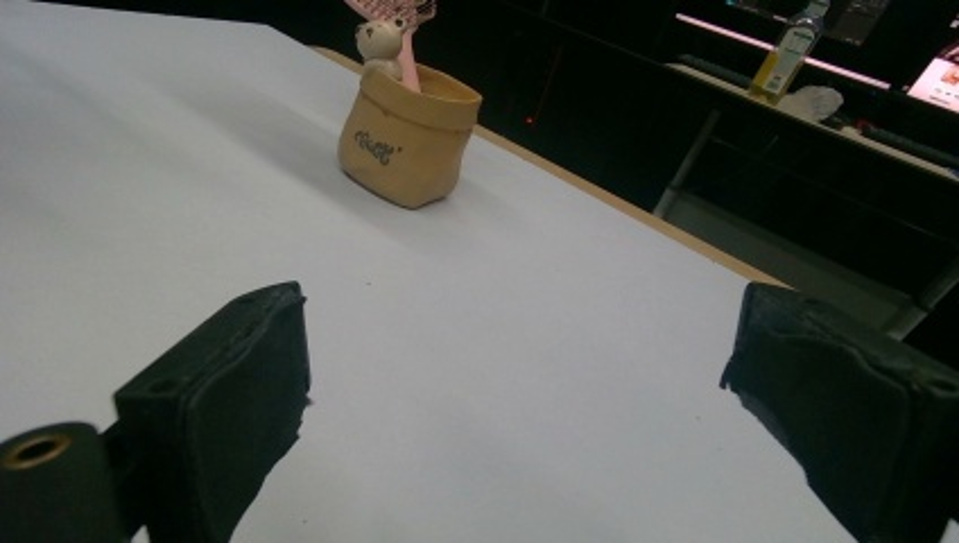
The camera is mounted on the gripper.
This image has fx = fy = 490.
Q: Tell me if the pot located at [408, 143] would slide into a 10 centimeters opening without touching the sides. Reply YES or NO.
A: YES
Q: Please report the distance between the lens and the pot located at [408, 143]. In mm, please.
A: 305
